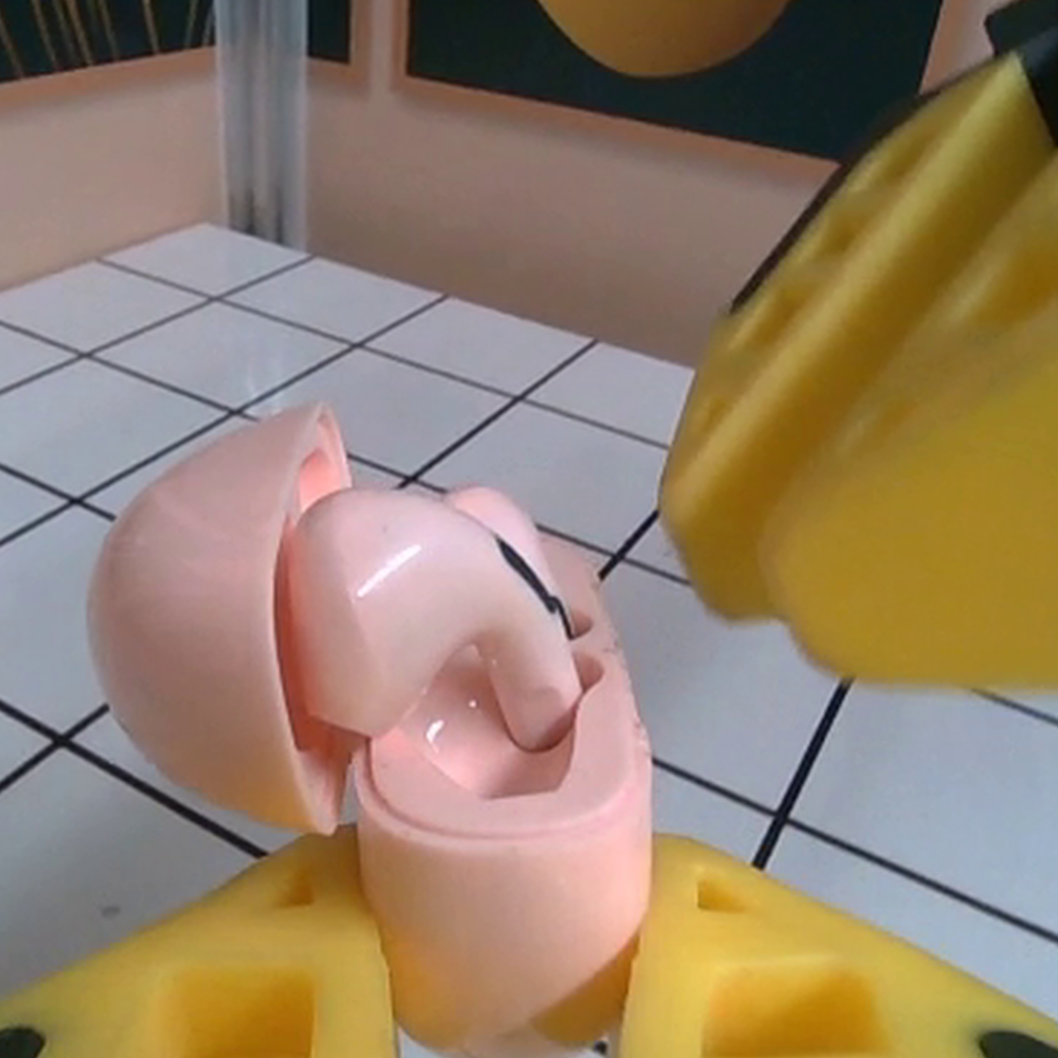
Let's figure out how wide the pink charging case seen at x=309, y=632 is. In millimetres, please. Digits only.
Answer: 44
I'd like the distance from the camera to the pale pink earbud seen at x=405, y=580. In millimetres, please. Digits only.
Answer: 71
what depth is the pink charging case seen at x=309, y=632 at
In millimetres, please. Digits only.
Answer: 69
